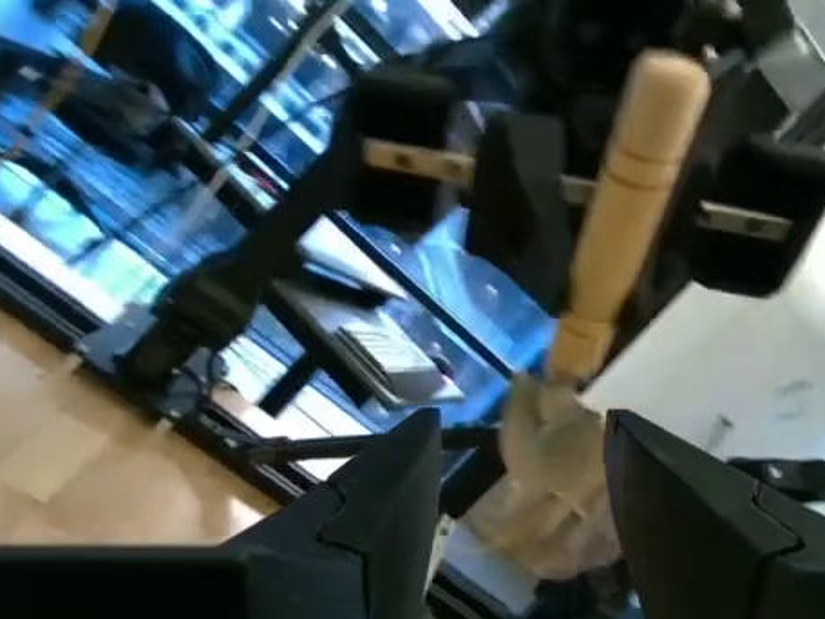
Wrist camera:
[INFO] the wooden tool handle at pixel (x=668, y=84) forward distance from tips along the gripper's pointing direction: 5 centimeters.
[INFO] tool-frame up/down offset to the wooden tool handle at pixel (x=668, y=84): Up by 6 centimeters.
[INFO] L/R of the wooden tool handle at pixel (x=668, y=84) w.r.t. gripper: Right.
